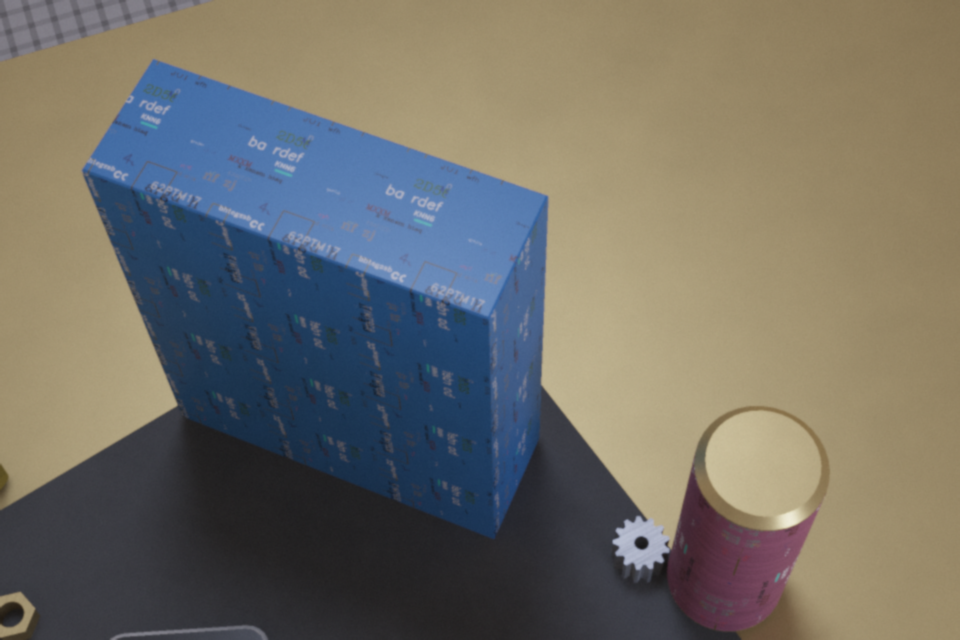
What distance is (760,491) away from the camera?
636mm

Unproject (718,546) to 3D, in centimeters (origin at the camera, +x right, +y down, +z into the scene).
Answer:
(9.6, 9.1, 66.2)

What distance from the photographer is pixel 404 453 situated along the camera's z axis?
2.374 feet

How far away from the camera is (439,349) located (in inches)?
24.34

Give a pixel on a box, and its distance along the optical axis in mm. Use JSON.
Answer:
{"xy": [331, 291], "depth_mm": 614}

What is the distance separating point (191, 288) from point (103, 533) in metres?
0.17

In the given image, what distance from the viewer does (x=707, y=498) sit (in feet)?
2.10

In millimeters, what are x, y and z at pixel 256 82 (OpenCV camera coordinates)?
(-122, -130, 900)

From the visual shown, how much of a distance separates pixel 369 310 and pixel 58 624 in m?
0.25

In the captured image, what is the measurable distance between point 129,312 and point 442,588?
0.713 ft

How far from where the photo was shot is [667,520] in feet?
2.54

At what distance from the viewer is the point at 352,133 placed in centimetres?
61.9

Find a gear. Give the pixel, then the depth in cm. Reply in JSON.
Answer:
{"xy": [640, 549], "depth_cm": 76.6}

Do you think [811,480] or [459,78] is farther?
[459,78]

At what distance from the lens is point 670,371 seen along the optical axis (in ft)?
2.66

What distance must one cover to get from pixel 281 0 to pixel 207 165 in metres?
0.34

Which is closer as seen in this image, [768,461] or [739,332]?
[768,461]

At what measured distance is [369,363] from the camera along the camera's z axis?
2.152 ft

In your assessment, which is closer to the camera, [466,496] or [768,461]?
[768,461]
